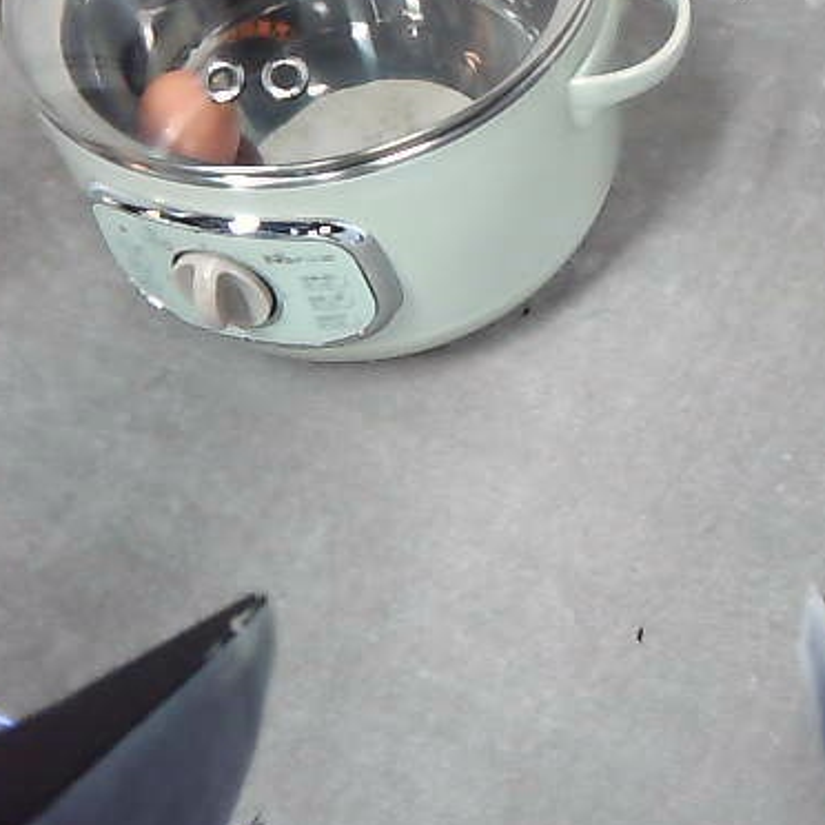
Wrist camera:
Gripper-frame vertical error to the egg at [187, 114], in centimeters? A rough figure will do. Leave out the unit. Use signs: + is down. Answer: -4
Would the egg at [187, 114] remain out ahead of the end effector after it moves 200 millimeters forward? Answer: Yes
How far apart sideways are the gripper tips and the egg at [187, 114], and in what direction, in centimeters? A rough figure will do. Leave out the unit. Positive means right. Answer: -16
